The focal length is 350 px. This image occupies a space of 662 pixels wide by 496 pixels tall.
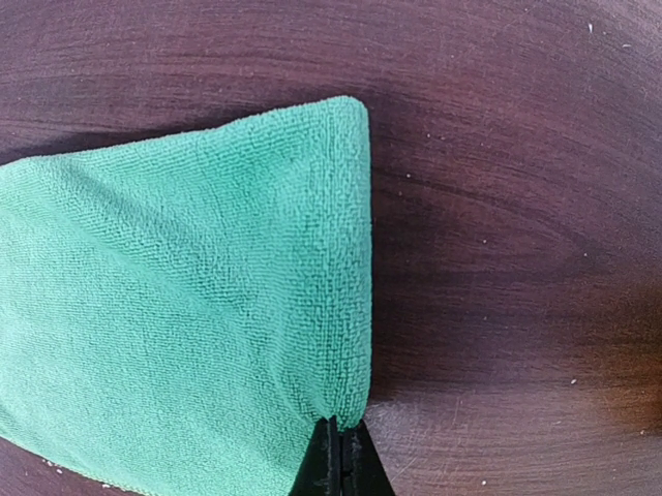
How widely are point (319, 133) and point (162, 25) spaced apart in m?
0.102

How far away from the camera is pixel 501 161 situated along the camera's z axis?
11.8cm

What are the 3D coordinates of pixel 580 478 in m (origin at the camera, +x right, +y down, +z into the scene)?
(0.128, 0.122, 0.124)

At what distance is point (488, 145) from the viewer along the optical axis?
117mm

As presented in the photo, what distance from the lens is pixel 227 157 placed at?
9.7 centimetres

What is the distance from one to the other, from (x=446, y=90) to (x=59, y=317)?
0.181 meters

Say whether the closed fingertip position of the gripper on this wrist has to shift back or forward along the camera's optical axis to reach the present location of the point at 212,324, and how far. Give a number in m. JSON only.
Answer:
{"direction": "forward", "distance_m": 0.017}

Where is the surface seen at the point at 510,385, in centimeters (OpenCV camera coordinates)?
(7.0, 5.7, 12.2)

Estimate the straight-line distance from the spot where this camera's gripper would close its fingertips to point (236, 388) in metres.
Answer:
0.040

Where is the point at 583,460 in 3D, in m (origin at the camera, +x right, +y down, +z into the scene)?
(0.125, 0.109, 0.123)

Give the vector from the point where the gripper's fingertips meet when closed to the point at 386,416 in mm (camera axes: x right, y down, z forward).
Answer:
(18, 12, 33)

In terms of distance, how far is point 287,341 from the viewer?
0.100 m

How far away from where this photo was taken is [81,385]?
118 mm

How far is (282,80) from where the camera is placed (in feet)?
0.389

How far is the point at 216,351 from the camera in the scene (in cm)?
11.0

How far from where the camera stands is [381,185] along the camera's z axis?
0.120m

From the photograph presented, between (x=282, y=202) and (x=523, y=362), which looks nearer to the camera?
(x=282, y=202)

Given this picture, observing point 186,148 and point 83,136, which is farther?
point 83,136

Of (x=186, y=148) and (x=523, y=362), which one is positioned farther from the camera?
(x=523, y=362)

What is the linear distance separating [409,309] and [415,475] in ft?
0.252

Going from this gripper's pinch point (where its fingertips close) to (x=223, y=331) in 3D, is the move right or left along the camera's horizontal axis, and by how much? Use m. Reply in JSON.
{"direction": "left", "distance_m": 0.038}

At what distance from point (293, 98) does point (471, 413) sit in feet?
0.459

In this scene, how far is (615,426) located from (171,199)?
0.223 metres

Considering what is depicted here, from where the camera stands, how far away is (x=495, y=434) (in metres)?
0.124

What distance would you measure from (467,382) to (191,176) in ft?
0.404
